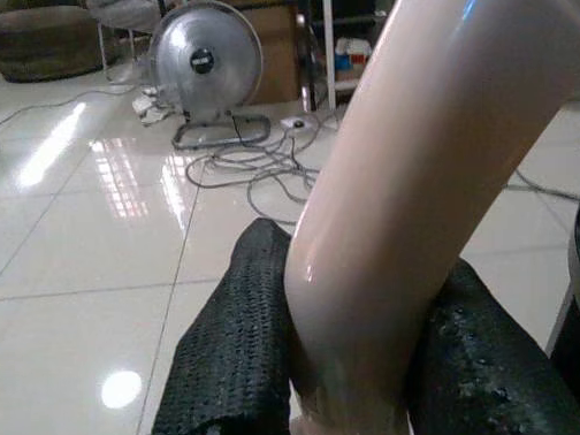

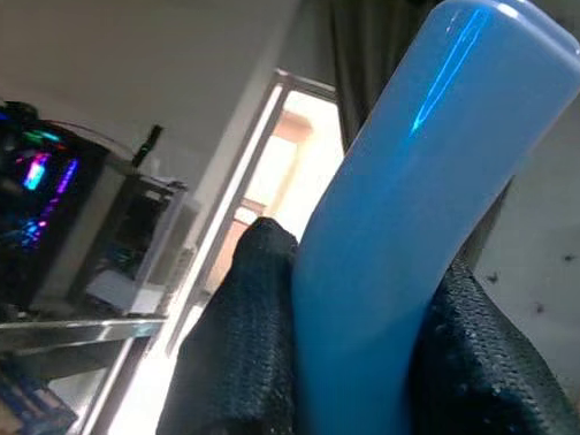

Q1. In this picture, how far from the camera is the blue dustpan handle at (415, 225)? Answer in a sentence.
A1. Seen from the camera, the blue dustpan handle at (415, 225) lies at a depth of 6.6 centimeters.

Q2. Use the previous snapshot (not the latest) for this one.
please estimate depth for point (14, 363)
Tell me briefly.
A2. The range from the camera to point (14, 363) is 102.5 centimeters.

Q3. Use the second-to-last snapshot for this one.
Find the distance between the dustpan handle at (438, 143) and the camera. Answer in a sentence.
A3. The camera sees the dustpan handle at (438, 143) at a depth of 5.8 centimeters.

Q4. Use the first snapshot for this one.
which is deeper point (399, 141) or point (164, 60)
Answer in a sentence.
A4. Comparing point (164, 60) and point (399, 141), the more distant object is point (164, 60).

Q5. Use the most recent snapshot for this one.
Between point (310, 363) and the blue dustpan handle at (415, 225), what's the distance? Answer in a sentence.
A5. Taking depth into account, point (310, 363) and the blue dustpan handle at (415, 225) are 2.5 centimeters apart.

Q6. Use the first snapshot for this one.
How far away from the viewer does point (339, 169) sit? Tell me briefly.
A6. Point (339, 169) has a depth from the camera of 6.9 centimeters.

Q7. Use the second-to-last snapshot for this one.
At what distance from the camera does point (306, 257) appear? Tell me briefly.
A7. Point (306, 257) is at a depth of 7.0 centimeters.

